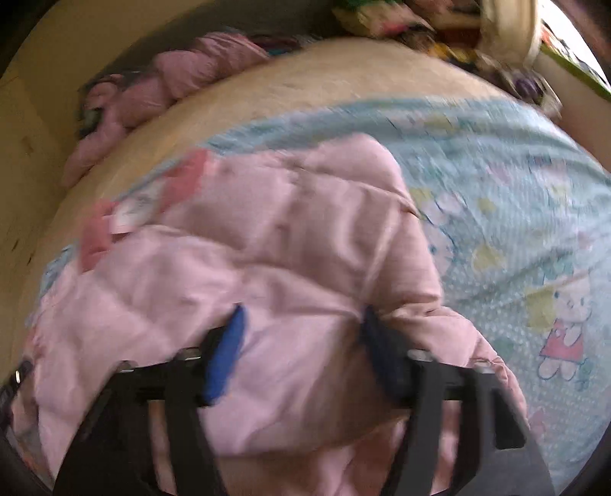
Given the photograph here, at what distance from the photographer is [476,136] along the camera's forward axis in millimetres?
206

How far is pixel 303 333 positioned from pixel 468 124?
31.4 cm

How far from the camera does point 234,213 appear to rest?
14.1cm

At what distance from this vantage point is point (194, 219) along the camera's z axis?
147mm

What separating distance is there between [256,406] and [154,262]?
0.114 meters

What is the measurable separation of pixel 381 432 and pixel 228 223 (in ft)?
0.455

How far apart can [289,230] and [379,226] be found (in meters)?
0.048

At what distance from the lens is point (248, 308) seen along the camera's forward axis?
11.3 cm

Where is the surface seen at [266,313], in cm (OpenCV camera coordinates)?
(-1.8, 3.1, 11.1)

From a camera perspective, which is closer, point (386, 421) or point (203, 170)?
point (386, 421)

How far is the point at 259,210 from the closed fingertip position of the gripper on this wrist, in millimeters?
67

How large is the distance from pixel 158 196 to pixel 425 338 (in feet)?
0.960

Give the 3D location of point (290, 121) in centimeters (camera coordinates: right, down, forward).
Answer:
(-2.0, -18.4, 30.1)

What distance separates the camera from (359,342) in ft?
0.323

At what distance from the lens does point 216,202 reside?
0.148m

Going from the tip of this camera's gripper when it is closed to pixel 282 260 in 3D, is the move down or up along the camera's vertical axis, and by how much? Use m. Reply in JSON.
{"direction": "up", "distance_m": 0.031}

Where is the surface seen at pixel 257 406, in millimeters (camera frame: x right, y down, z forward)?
(-21, 70, 86)

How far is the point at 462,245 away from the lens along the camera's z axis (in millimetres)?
150

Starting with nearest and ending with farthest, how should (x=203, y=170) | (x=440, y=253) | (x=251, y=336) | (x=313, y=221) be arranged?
(x=251, y=336) → (x=313, y=221) → (x=440, y=253) → (x=203, y=170)

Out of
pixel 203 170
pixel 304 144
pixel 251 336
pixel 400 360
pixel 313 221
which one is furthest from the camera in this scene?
pixel 304 144

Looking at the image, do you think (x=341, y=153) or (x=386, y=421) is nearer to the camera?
(x=386, y=421)

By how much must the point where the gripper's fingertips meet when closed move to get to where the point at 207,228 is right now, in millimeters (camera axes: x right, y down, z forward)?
(-63, -50, 12)

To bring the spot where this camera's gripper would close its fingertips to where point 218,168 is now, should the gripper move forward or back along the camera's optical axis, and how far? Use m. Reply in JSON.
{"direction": "forward", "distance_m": 0.102}

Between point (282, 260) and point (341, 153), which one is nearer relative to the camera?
point (282, 260)

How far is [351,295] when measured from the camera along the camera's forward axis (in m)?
0.111

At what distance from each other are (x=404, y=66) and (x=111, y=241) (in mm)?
723

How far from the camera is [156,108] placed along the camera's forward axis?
80.1 centimetres
